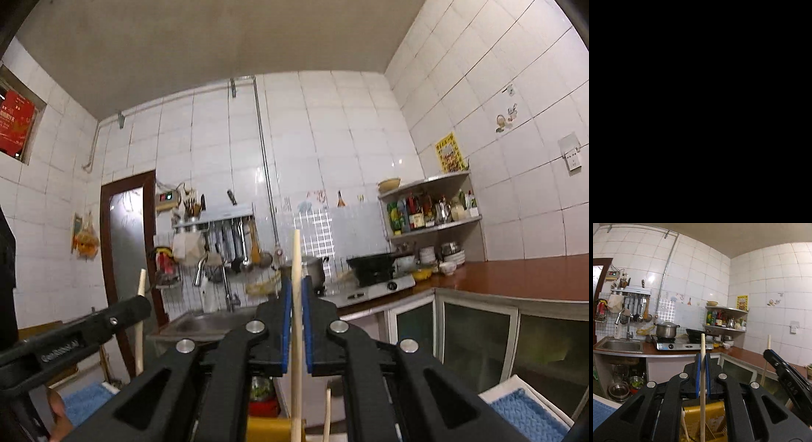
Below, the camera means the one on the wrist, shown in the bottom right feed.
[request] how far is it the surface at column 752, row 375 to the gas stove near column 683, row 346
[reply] 80.2 centimetres
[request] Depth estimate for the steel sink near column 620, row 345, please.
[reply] 84.7 centimetres
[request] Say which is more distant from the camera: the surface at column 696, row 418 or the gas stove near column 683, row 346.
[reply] The gas stove near column 683, row 346
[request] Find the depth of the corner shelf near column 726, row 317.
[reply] 180.5 centimetres
